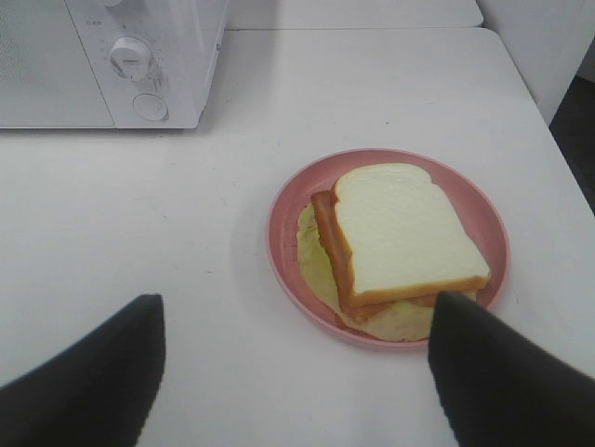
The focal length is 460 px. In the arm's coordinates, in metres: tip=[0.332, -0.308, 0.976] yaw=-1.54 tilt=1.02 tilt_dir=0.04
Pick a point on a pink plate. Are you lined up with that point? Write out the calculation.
Pink plate: pixel (297, 199)
Spot straight below the gripper: below the picture
Error right in the picture: about 0.004 m
Error up in the picture: about 0.229 m
Picture right, in the arm's axes = (cos(yaw), sin(yaw)) = (cos(-1.54), sin(-1.54)) = (0.031, -1.000)
Picture up, in the arm's axes = (-sin(yaw), cos(yaw)) = (1.000, 0.031)
Move = error right * picture right + error up * picture up = 0.004 * (0.031, -1.000) + 0.229 * (1.000, 0.031) = (0.229, 0.003) m
New position = tip + move = (0.332, -0.308) + (0.229, 0.003) = (0.561, -0.305) m
Length of the move = sqrt(0.229^2 + 0.003^2) = 0.229 m
Lined up (within 0.02 m)? 0.229 >= 0.02, so no
